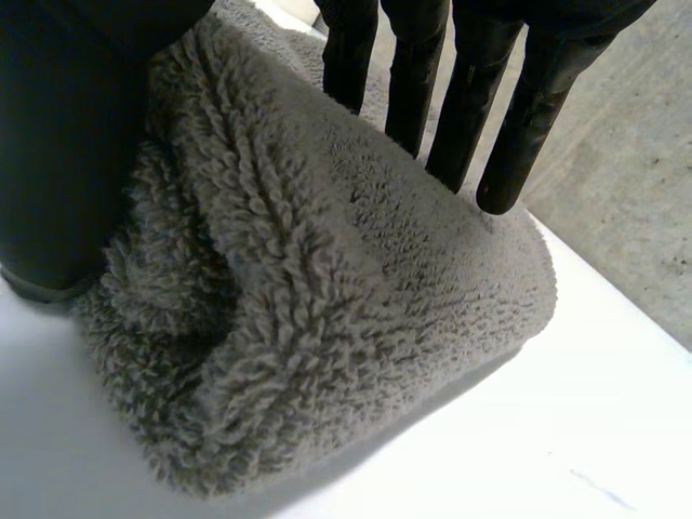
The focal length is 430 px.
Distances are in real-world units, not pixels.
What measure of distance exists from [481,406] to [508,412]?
16 millimetres

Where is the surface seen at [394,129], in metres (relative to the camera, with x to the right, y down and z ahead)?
(0.018, -0.043, 0.145)

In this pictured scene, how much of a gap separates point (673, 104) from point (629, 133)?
54mm

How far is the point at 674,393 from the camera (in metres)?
0.325

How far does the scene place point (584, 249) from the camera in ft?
1.991

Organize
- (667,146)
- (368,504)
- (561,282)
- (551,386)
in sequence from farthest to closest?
(667,146)
(561,282)
(551,386)
(368,504)

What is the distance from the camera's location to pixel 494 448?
14.0 centimetres

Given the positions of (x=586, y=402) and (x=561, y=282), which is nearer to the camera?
(x=586, y=402)

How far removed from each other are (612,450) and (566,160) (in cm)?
52.8

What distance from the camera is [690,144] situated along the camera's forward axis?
531 millimetres

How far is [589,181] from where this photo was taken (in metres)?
0.601

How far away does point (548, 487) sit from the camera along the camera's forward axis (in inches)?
5.54

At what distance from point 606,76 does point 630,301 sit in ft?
1.023

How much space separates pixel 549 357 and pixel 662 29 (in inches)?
21.95

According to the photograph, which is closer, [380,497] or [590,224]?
[380,497]

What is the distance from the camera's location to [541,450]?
0.509 feet

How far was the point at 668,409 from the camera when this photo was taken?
0.282 meters

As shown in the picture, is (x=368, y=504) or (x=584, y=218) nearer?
(x=368, y=504)

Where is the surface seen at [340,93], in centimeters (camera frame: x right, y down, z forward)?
(-0.1, -5.5, 14.3)

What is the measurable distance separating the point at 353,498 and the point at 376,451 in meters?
0.017

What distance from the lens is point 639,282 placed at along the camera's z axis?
0.567 m

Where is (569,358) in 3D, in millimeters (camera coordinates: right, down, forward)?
(131, 59, 245)

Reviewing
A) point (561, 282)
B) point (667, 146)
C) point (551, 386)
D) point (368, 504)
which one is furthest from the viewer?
point (667, 146)
